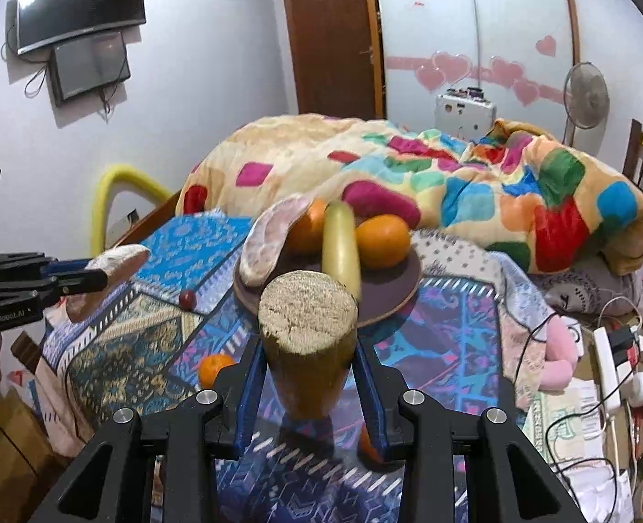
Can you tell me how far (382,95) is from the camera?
1.76m

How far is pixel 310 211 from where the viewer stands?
1.012 feet

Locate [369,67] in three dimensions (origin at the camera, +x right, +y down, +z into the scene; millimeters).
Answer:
(455, -1773, 2119)

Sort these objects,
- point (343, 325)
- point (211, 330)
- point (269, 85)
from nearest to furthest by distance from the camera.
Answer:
point (343, 325) < point (211, 330) < point (269, 85)

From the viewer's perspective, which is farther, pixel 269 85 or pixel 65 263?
pixel 269 85

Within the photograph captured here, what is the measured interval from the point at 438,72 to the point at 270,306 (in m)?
2.13

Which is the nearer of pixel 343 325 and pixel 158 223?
pixel 343 325

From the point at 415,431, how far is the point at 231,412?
0.170 ft

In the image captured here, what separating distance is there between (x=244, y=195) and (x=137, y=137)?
3.391ft

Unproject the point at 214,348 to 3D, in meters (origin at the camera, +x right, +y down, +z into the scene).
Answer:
(-0.096, 0.078, 0.234)

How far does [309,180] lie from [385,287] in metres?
0.41

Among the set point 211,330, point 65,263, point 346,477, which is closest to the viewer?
point 346,477

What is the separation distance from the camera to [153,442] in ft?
0.18

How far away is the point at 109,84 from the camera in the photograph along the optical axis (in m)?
0.83

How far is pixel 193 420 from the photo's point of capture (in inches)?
2.44

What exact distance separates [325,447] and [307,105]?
2956mm

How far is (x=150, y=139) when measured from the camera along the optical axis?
121.9 centimetres

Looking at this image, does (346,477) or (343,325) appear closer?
(343,325)

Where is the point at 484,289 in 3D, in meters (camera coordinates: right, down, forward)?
(0.175, 0.028, 0.265)

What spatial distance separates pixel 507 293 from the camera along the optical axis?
405 millimetres

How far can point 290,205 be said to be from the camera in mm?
293

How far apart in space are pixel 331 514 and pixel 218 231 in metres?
0.39

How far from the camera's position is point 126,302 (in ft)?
0.97
